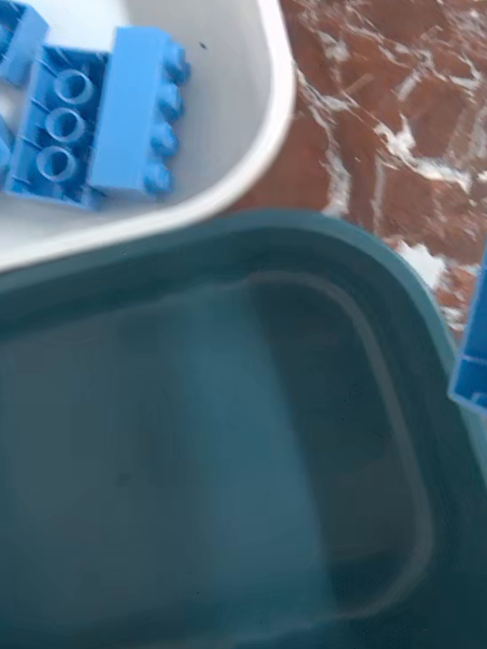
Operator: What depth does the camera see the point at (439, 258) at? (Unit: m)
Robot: 0.24 metres
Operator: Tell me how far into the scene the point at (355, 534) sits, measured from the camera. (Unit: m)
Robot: 0.25 metres
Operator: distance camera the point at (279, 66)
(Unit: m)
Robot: 0.18 metres
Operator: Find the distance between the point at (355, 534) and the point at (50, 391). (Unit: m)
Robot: 0.13 metres
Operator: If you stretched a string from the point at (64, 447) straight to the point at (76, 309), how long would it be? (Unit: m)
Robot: 0.06 metres
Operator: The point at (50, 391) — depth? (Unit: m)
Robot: 0.25 metres
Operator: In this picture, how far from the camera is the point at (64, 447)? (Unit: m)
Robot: 0.25 metres
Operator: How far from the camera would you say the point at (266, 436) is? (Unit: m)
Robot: 0.25 metres
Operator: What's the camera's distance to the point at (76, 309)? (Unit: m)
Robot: 0.25 metres
